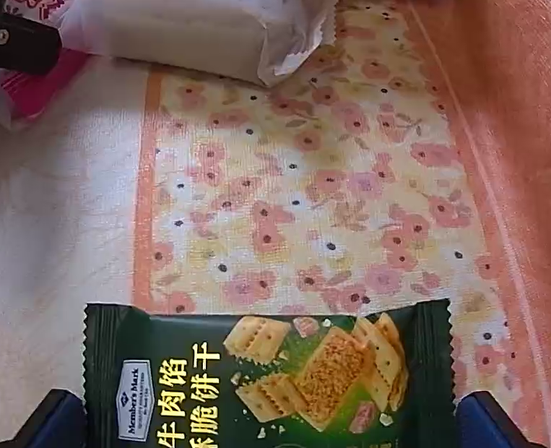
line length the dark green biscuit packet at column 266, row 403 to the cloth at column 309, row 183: 72 mm
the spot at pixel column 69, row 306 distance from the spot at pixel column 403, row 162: 120 mm
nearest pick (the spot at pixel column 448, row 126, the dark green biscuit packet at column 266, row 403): the dark green biscuit packet at column 266, row 403
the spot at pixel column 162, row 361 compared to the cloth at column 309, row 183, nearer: the spot at pixel column 162, row 361
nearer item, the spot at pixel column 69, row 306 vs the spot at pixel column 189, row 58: the spot at pixel column 69, row 306
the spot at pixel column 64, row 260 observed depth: 132 mm
